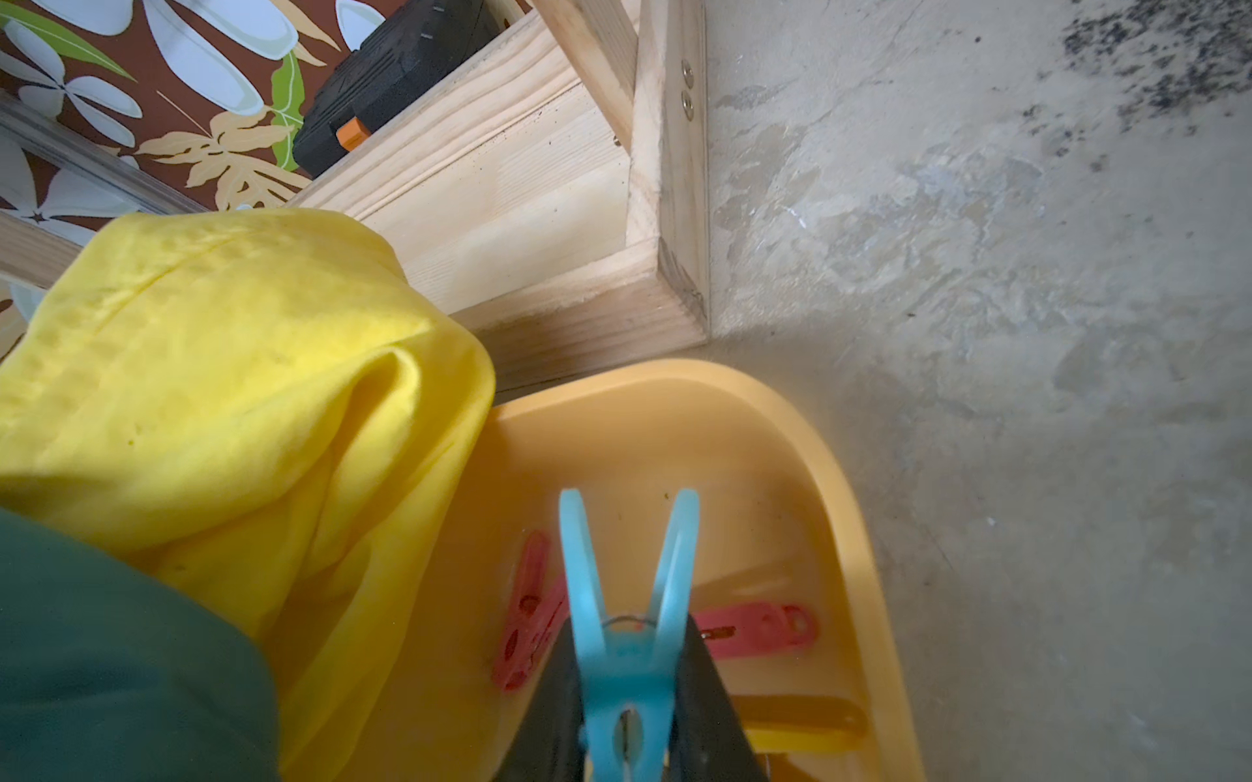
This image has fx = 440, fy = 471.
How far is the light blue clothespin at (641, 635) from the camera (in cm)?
7.9
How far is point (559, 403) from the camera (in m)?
0.135
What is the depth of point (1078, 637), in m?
0.108
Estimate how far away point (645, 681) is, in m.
0.076
